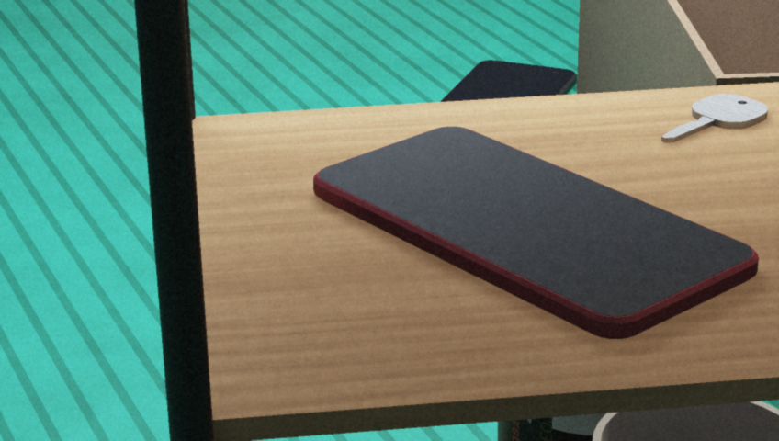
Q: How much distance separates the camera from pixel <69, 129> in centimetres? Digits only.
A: 123.9
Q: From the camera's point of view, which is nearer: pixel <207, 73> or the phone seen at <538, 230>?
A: phone seen at <538, 230>
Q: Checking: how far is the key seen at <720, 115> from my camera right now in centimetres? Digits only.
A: 73.0
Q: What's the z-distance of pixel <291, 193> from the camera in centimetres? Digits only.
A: 67.5
